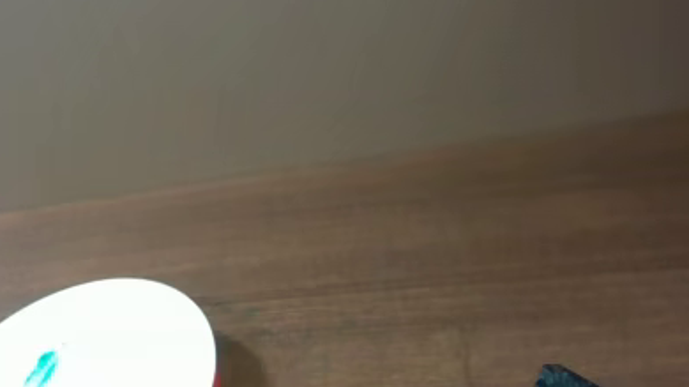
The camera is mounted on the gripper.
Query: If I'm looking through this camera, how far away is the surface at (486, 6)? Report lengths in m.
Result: Around 0.567 meters.
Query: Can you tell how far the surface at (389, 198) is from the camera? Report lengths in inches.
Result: That's 21.8 inches.
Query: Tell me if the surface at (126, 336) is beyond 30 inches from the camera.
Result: Nope
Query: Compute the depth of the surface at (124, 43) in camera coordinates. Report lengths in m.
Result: Estimated at 0.552 meters.
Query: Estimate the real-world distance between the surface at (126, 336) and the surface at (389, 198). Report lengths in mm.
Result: About 274 millimeters apart.
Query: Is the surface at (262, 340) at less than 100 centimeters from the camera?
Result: Yep
